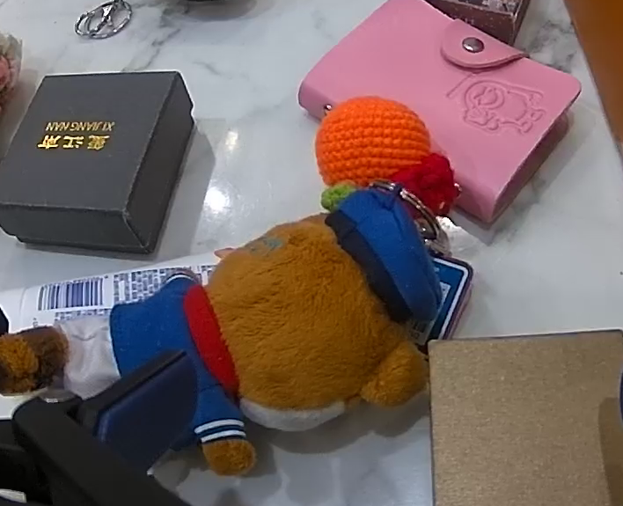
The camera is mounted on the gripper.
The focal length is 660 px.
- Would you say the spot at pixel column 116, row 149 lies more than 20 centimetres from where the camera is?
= yes
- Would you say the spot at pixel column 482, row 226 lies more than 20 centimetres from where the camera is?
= yes
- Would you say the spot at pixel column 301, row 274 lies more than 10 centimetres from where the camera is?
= yes
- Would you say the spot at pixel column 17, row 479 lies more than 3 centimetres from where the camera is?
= yes
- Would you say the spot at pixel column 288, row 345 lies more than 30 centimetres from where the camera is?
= no
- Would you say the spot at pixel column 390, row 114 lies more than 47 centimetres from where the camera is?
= no
